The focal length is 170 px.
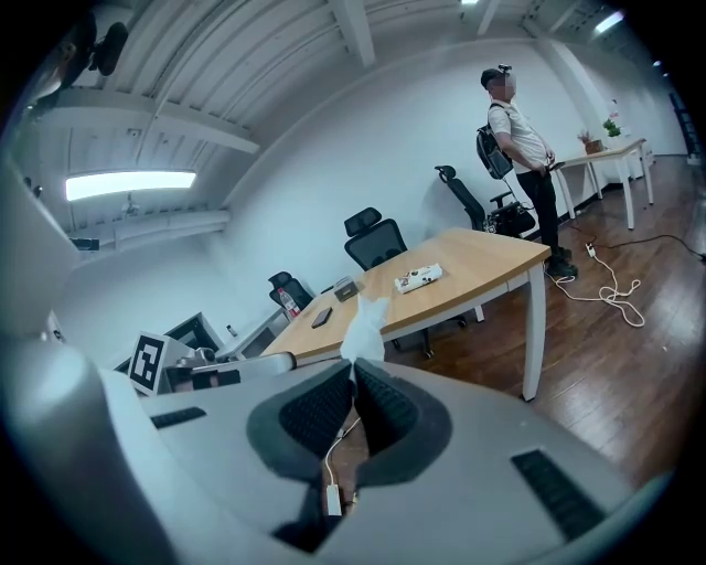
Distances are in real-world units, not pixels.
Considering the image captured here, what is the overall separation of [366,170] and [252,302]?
2.597 metres

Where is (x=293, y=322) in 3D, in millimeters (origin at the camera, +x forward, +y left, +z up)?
(969, 362, -264)

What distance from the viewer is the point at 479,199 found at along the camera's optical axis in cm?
143.4

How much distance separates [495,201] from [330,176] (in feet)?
6.102

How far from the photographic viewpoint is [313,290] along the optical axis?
223.5cm

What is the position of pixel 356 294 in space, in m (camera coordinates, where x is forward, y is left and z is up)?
(0.836, -0.018, -0.073)

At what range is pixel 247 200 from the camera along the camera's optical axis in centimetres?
201.6

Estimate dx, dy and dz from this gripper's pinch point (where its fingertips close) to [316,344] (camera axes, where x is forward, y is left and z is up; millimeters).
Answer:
(443, 122, -174)

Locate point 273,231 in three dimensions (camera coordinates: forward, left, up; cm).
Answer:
(207.9, 108.4, 65.6)

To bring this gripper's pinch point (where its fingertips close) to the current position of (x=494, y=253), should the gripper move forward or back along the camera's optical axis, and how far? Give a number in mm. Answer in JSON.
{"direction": "forward", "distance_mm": 303}

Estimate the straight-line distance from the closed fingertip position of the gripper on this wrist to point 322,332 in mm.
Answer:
549

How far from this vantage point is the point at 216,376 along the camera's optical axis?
0.117 m

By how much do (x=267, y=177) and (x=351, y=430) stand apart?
276.7 cm

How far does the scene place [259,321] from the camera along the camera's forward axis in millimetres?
2124

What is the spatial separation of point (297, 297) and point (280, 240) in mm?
812

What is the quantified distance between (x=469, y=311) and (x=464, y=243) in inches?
35.26

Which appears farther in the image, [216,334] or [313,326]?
[216,334]

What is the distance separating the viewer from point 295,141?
1.636 metres

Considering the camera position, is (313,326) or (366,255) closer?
(313,326)

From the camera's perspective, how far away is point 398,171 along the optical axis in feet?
5.129

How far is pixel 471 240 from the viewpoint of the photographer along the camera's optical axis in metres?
0.606

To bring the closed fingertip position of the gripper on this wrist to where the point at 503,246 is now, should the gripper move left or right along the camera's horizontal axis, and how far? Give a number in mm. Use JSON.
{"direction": "right", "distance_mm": 470}

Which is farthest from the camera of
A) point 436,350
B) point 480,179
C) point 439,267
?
point 480,179

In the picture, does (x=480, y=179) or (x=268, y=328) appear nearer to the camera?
(x=480, y=179)

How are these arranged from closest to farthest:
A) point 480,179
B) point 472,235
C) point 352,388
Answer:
point 352,388 → point 472,235 → point 480,179

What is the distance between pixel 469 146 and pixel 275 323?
3500mm

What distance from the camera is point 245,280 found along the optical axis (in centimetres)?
243.7
